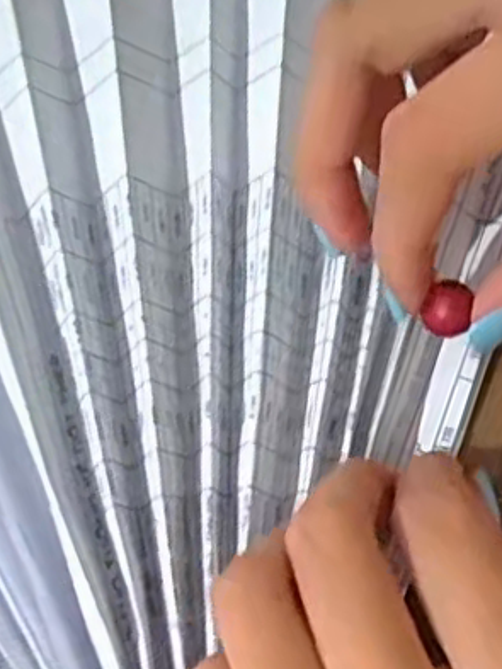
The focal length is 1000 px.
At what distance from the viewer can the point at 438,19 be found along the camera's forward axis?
0.178 meters

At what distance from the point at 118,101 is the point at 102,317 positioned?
1.95 inches

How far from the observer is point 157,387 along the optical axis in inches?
8.24

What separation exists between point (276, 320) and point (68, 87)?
0.253 feet

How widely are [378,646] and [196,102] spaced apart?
133 millimetres

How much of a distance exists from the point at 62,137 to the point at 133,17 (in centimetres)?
3.4

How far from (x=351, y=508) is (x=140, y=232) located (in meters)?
0.082

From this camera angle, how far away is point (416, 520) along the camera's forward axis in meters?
0.168

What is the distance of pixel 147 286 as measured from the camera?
0.707 feet

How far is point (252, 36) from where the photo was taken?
0.787ft

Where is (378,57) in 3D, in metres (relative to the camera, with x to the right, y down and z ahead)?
(0.024, -0.051, 0.183)

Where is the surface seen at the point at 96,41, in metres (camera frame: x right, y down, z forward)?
(-0.036, -0.068, 0.233)

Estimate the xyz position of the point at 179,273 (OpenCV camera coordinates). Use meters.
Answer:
(-0.016, -0.014, 0.226)

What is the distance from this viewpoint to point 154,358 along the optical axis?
211 mm

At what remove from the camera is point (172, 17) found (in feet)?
0.801

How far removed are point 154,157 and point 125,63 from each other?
2.3cm

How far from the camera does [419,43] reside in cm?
18.0

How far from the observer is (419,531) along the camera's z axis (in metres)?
0.166
